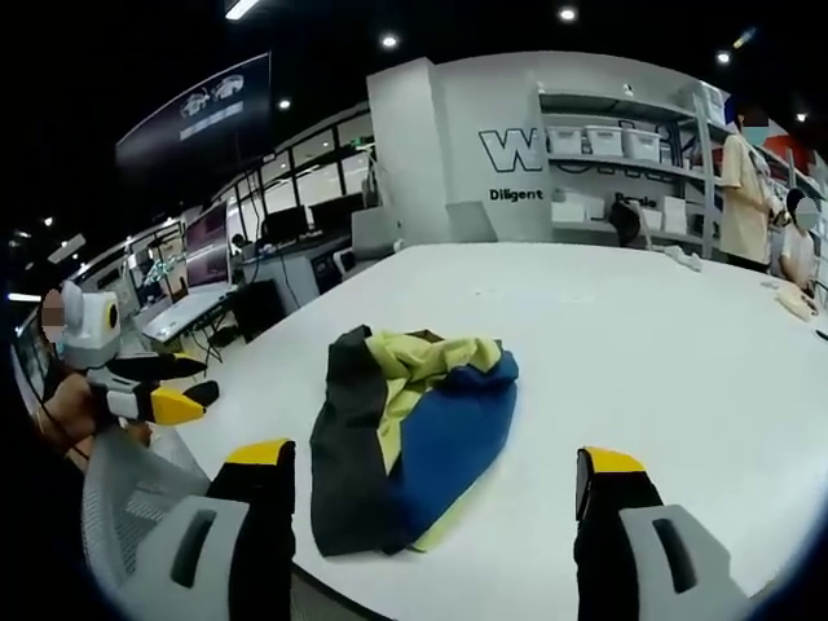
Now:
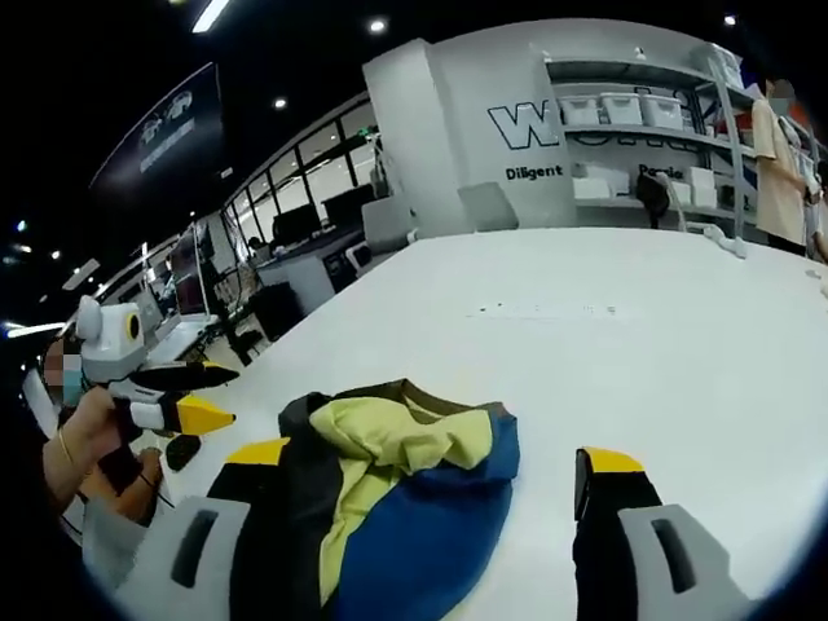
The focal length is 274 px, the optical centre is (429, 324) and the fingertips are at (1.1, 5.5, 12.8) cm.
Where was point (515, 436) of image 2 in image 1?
[513, 357]
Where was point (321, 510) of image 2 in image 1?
[372, 412]
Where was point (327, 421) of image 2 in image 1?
[379, 343]
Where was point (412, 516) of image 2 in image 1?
[446, 407]
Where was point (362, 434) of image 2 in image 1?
[408, 351]
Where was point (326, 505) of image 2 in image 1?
[376, 407]
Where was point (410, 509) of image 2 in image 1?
[444, 403]
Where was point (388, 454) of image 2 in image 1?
[429, 363]
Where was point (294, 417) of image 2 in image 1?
[351, 341]
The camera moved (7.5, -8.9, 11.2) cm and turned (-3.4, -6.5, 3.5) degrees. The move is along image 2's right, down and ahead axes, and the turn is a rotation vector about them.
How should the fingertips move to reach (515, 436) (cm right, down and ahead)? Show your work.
Same point in image 1: (513, 357)
Lens distortion: too large to triangulate
Estimated depth: about 23.4 cm
Right of the camera: about 8.1 cm
Down from the camera: about 10.5 cm
From the fingertips = (right, down, depth) - fingertips = (8.1, 10.5, 23.4) - (1.1, 5.5, 12.8) = (7.0, 5.0, 10.6) cm
Between the fingers? no
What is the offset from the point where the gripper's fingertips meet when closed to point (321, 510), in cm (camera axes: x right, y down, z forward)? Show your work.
Same point in image 1: (372, 412)
Lens distortion: too large to triangulate
Estimated depth: about 19.8 cm
Right of the camera: about -10.1 cm
Down from the camera: about 17.4 cm
From the fingertips = (right, down, depth) - fingertips = (-10.1, 17.4, 19.8) - (1.1, 5.5, 12.8) = (-11.2, 11.9, 7.0) cm
Between the fingers? no
